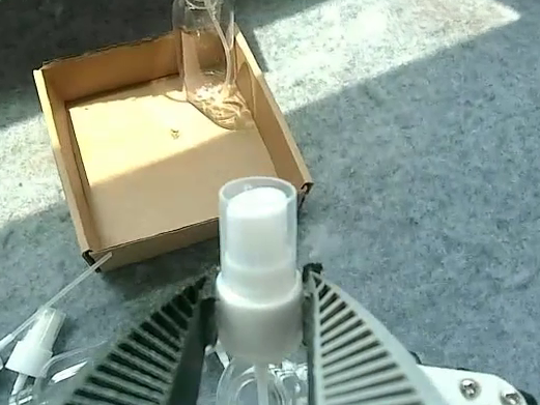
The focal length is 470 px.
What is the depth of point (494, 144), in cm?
37.4
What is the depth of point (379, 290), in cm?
32.2
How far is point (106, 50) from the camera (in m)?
0.346
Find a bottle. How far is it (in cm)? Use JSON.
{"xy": [203, 13], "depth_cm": 29.8}
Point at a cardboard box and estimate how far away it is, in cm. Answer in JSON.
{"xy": [143, 161], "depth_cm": 35.3}
